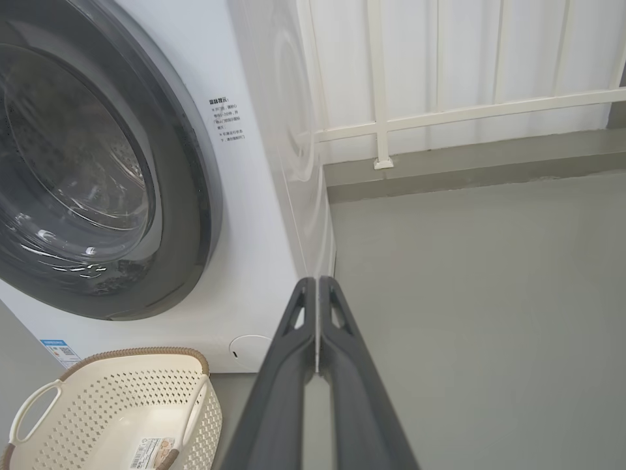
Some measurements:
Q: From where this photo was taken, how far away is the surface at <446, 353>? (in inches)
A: 22.2 in.
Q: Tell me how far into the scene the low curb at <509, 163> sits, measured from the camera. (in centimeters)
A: 100.7 cm.
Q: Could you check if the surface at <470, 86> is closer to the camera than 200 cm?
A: Yes.
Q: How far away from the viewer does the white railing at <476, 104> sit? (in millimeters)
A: 1071 mm.
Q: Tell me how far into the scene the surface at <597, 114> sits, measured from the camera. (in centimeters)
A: 109.7 cm.
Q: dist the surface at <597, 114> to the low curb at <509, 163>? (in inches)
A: 17.0 in.
